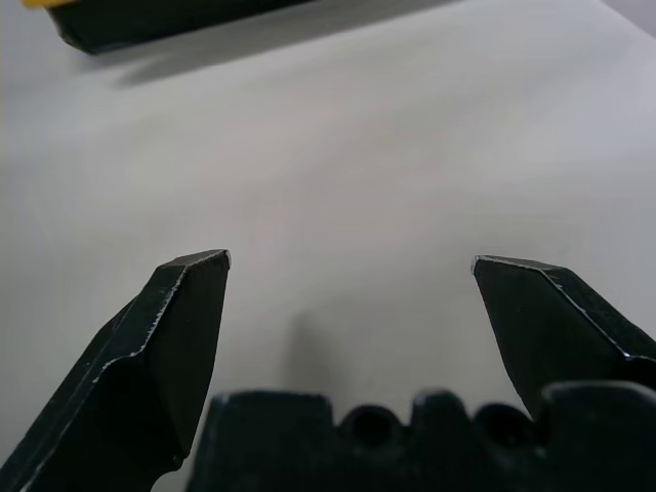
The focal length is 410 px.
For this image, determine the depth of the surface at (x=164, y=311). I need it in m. The depth is 0.064 metres.
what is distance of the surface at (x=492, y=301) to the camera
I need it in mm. Around 93 millimetres.
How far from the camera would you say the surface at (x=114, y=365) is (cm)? Around 5.7 centimetres.
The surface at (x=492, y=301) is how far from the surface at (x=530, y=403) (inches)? Approximately 0.9 inches.
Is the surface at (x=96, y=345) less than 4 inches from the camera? yes
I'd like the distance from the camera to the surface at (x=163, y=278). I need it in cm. Its depth is about 7.2 centimetres.
